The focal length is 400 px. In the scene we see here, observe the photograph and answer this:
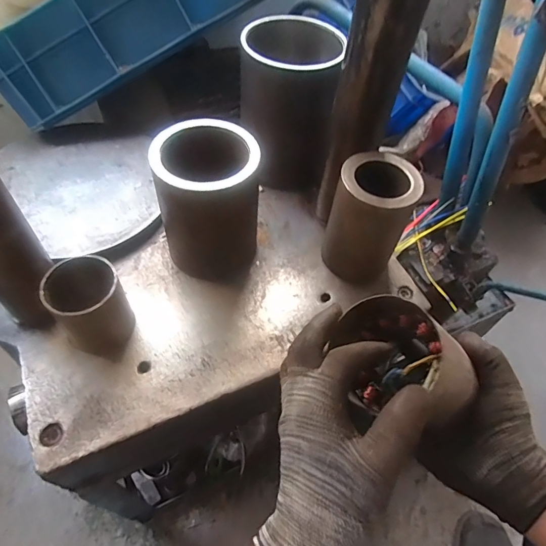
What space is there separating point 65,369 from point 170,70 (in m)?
0.577

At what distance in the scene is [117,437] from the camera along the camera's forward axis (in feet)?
1.291

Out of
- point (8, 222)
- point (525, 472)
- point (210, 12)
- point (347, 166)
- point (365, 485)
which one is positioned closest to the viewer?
point (365, 485)

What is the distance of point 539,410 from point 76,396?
0.987m

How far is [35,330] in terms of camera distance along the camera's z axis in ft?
1.467

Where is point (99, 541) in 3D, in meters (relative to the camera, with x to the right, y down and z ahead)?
(-0.304, 0.469, 0.706)

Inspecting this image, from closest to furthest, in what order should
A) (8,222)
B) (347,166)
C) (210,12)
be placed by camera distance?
(8,222) < (347,166) < (210,12)

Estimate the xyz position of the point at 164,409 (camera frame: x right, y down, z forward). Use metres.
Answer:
(-0.110, 0.138, 0.409)

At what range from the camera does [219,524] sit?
0.733 meters

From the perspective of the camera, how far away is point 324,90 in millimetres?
494

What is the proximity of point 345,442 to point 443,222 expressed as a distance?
46.8 centimetres

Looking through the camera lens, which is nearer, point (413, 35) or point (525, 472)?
point (525, 472)

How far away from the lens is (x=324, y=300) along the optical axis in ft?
1.644

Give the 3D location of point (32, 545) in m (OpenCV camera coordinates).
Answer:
(-0.419, 0.474, 0.703)

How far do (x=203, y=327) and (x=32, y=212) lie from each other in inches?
10.76

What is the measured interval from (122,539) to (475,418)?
25.90 inches

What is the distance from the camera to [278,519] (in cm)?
27.4

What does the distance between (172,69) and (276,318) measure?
0.548m

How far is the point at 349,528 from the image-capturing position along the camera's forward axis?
0.820ft

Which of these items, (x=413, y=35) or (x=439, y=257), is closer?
(x=413, y=35)

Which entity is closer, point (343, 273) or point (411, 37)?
point (411, 37)

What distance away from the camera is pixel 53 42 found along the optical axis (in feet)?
1.762

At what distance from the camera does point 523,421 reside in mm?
337
